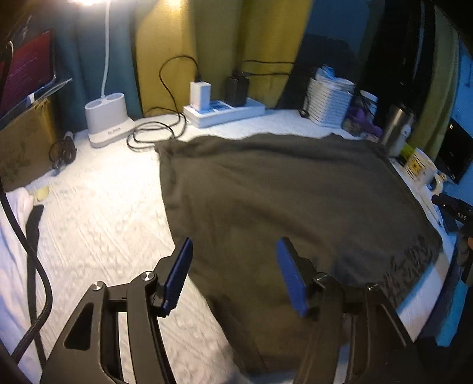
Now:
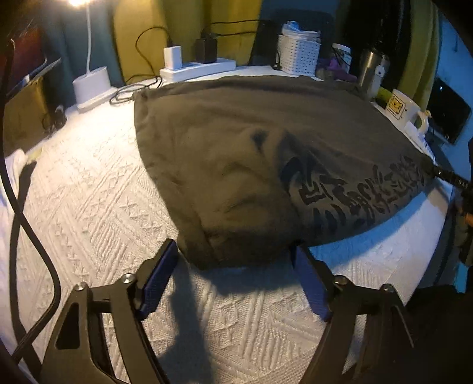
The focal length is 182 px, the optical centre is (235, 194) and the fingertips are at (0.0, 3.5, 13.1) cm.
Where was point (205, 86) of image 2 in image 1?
[236, 147]
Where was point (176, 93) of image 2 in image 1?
[205, 153]
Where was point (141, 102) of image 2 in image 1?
[168, 162]
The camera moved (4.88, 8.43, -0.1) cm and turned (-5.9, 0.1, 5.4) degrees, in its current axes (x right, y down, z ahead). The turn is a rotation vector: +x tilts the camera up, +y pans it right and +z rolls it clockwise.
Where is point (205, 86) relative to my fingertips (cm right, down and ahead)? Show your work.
In image 1: (236, 147)
Lens distortion: too large to triangulate
Depth by eye ~ 26.3 cm
Right of the camera ~ -5.0 cm
Down from the camera ~ -18.3 cm
Offset = (right, down, depth) - fingertips = (-5.0, -18.3, 26.3) - (0.0, 3.5, 13.1) = (-5.0, -21.8, 13.2) cm
Between the fingers? no
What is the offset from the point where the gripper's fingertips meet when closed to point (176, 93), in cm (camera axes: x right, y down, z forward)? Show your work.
In image 1: (205, 153)
Lens distortion: too large to triangulate
Depth by eye ~ 24.9 cm
Right of the camera ~ -9.4 cm
Down from the camera ~ -16.4 cm
Offset = (right, down, depth) - fingertips = (-9.4, -16.4, 24.9) - (0.0, 3.5, 13.1) = (-9.4, -19.9, 11.8) cm
Between the fingers? no
